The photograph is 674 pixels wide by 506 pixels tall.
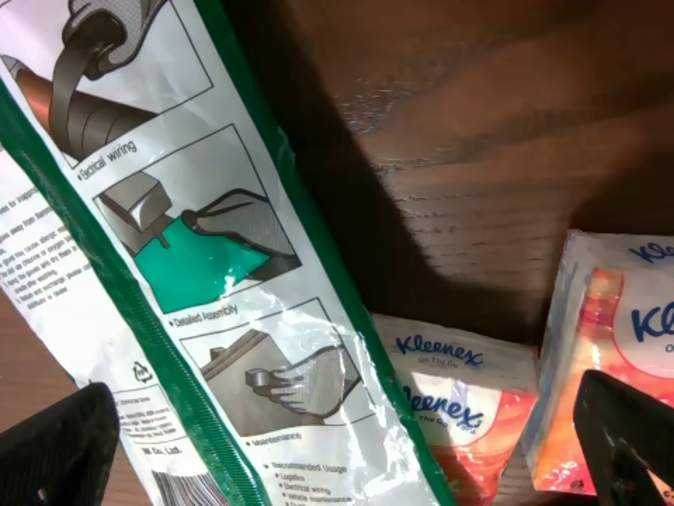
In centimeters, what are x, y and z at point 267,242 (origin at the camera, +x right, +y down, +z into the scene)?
(-1.7, -0.3, 11.4)

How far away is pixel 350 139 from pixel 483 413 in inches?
3.34

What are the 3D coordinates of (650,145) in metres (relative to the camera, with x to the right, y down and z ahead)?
(0.079, -0.027, 0.114)

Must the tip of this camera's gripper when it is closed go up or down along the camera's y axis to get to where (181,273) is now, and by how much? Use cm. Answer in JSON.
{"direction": "up", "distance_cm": 2.9}

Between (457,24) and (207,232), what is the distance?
0.081 m

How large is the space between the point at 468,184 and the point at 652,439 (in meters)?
0.076

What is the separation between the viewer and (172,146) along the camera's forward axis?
0.364 ft

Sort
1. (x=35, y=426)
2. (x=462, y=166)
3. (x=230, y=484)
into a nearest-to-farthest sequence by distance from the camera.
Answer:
1. (x=35, y=426)
2. (x=462, y=166)
3. (x=230, y=484)

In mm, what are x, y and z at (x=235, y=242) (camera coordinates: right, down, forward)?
(-26, -3, 116)

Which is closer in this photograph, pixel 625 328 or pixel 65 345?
pixel 625 328

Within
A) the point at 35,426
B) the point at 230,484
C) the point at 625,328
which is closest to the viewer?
the point at 35,426

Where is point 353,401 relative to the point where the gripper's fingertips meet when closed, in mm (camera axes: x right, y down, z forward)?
(5, 7, 32)

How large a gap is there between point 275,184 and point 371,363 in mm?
53

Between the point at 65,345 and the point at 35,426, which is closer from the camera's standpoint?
the point at 35,426

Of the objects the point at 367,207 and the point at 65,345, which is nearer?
the point at 367,207

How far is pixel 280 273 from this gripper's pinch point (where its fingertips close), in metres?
0.039

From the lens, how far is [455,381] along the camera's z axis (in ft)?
0.410

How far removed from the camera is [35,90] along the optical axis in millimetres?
115

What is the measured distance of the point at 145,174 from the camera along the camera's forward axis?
0.115 metres

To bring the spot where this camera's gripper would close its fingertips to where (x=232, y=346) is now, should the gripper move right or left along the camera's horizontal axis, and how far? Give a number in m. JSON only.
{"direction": "left", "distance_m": 0.029}

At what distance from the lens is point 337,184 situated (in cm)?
13.4

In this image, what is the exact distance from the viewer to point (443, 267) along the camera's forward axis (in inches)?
5.49

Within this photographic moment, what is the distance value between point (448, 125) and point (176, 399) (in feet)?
0.403

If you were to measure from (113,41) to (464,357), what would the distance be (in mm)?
123

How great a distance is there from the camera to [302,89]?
0.124 m

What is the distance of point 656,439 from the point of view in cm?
6.8

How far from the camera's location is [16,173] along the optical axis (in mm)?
135
